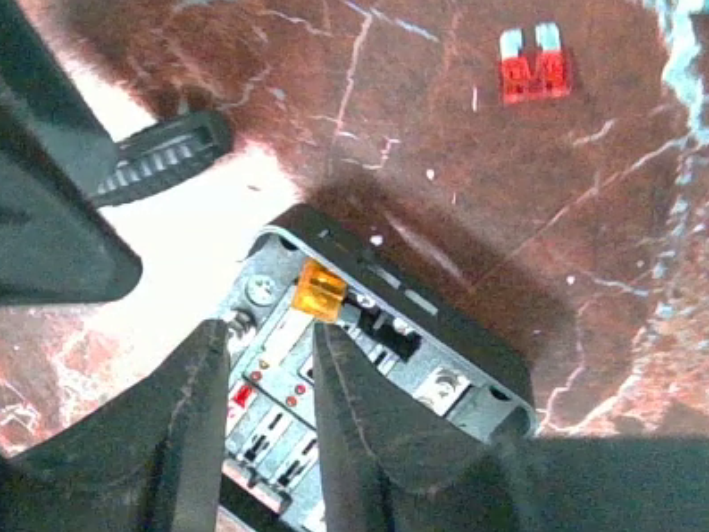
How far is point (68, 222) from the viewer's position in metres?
0.137

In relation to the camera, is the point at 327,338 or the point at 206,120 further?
the point at 206,120

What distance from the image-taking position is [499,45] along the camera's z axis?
0.188 metres

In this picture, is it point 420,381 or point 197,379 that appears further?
point 420,381

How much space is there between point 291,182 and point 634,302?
0.333 ft

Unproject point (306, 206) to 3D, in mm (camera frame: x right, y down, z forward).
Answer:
(-14, -18, 205)

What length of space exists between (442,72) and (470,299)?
0.065m

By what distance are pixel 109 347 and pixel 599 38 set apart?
0.588ft

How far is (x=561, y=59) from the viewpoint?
0.184 m

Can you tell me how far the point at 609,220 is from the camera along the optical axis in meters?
0.196

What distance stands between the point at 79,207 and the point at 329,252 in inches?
2.70

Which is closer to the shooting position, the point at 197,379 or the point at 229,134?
the point at 197,379

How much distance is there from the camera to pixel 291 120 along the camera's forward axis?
204 millimetres

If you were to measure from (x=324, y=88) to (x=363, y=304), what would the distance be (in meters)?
0.063

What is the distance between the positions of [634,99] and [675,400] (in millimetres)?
85

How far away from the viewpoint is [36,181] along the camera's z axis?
0.127 meters

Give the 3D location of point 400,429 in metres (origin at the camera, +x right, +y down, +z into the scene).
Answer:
(0.006, 0.020, 0.089)

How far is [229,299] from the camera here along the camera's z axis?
0.679 ft

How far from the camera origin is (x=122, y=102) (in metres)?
0.213

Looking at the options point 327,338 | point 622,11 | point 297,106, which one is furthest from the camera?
point 297,106

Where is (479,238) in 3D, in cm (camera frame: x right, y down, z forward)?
(3.5, -0.8, 20.4)

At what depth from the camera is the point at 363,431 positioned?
87mm

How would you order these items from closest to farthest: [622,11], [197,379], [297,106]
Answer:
[197,379] < [622,11] < [297,106]
